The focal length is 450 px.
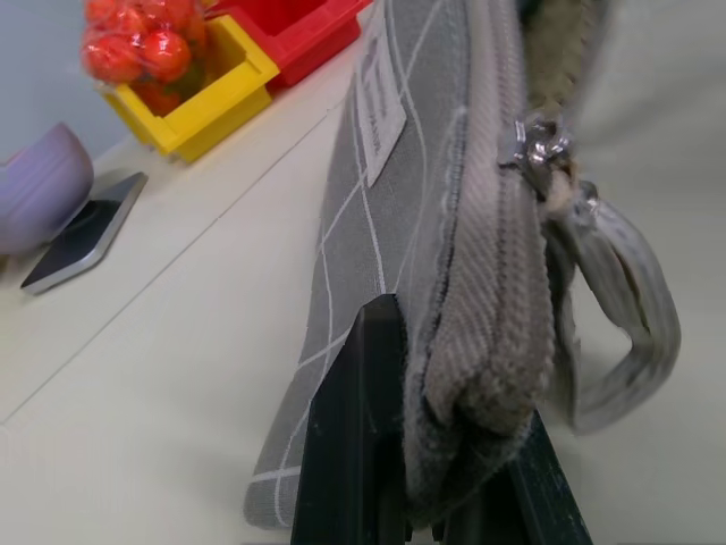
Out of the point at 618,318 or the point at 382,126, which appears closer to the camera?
the point at 618,318

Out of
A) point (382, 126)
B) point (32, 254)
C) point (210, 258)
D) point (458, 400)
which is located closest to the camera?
point (458, 400)

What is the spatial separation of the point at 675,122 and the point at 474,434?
16.0 cm

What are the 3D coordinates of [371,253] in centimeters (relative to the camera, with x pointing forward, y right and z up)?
(11.9, 0.2, 0.5)

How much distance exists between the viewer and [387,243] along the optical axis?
11.2 centimetres

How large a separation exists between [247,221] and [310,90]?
7.44 inches

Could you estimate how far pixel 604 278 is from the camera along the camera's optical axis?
0.222 ft

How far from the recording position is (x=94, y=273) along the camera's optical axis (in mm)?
326

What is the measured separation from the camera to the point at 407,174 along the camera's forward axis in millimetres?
106

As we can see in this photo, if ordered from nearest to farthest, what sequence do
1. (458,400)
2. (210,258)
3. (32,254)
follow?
1. (458,400)
2. (210,258)
3. (32,254)

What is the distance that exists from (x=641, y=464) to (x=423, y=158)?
0.254 feet

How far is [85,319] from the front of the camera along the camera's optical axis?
27.8 cm

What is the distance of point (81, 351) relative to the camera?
0.824ft

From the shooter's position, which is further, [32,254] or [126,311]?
[32,254]

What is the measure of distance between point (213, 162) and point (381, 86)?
0.288m

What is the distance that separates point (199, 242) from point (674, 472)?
0.263m

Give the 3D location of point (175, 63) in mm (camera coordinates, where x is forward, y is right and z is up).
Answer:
(372, -158, 176)

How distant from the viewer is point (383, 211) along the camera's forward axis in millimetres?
115

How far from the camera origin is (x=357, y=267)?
0.127m

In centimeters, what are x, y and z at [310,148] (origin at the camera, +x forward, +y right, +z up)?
(31.1, -3.7, 8.7)

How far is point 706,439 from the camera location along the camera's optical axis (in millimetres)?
87

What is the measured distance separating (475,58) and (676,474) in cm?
8.7

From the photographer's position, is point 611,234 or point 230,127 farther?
point 230,127
